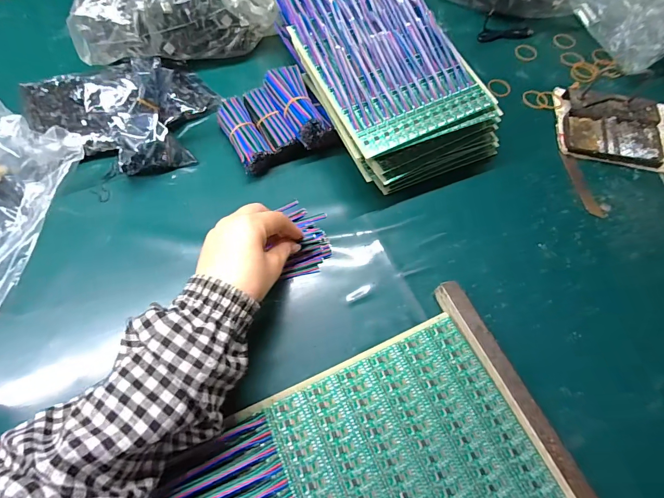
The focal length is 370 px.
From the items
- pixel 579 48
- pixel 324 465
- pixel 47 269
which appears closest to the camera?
pixel 324 465

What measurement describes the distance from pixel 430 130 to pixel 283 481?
35.5cm

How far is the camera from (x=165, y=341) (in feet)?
0.81

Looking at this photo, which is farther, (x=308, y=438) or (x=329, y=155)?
(x=329, y=155)

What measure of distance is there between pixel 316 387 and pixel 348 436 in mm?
46

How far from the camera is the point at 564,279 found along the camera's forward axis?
1.389ft

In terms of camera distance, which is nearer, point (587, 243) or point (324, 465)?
point (324, 465)

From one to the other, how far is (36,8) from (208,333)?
0.69m

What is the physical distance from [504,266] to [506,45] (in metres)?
0.46

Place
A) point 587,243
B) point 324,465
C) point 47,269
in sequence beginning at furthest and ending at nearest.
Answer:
point 587,243 → point 47,269 → point 324,465

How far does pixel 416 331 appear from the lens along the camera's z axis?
1.209 ft

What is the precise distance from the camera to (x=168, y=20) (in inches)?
17.77

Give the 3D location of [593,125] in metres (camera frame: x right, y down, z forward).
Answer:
(0.348, -0.168, 0.508)

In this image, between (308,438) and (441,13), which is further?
(441,13)

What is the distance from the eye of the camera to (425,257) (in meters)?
0.42

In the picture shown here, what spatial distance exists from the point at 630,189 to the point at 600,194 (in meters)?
0.04

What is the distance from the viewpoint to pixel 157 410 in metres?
0.24

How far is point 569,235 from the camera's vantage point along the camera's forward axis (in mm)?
445

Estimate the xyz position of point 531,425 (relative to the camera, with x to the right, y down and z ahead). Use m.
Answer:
(0.163, 0.144, 0.330)

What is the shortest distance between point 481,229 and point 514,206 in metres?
0.06

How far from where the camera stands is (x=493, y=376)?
35.0 cm

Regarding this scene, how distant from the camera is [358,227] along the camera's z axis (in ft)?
1.41

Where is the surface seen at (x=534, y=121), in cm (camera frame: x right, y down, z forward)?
(27.8, -18.0, 52.0)
